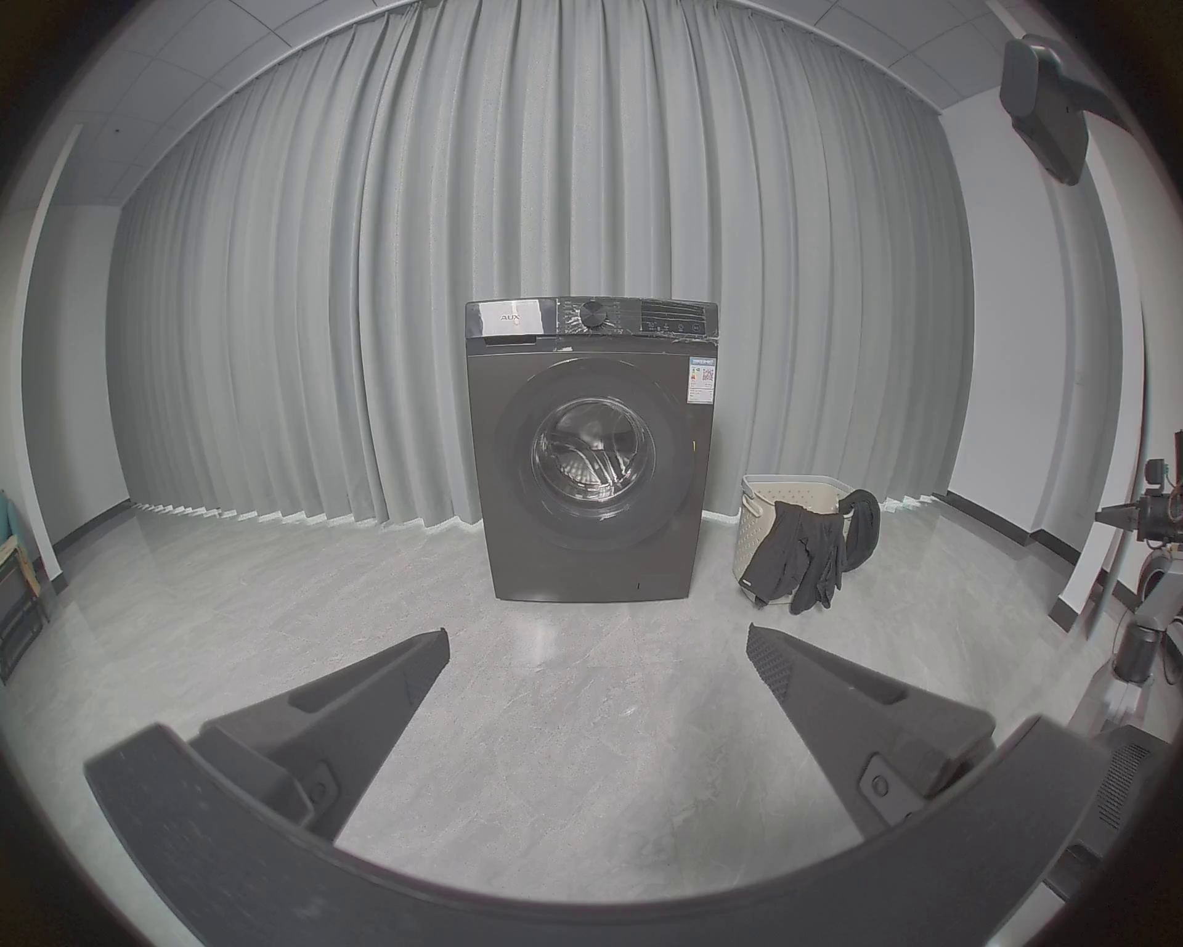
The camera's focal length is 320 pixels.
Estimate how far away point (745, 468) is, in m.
1.371
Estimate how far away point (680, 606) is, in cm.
92.3
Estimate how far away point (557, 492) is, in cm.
80.1
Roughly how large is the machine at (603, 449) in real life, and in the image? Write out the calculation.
Physical size ≈ 58.7 cm
Edges: (474, 449), (709, 449)
Size in pixels = 709 - 474 = 235 px
